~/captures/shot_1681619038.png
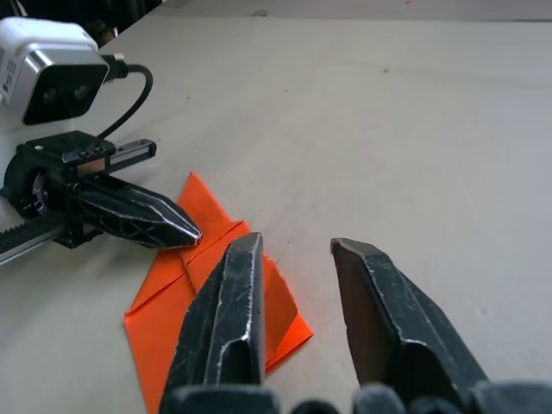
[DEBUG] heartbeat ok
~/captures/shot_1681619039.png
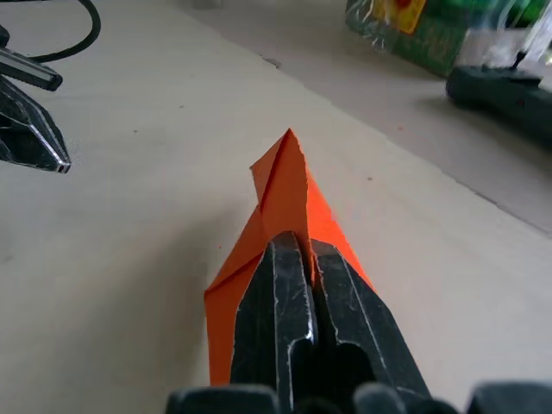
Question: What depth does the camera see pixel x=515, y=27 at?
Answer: ~376 mm.

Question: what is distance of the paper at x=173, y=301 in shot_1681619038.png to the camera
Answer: ~170 mm.

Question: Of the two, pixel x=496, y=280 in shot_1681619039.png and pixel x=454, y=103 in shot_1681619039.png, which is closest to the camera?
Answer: Pixel x=496, y=280 in shot_1681619039.png.

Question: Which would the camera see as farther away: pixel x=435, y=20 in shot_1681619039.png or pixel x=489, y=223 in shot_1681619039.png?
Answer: Pixel x=435, y=20 in shot_1681619039.png.

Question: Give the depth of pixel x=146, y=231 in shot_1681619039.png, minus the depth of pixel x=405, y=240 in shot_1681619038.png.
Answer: 29 mm.

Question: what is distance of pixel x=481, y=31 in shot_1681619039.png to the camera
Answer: ~359 mm.

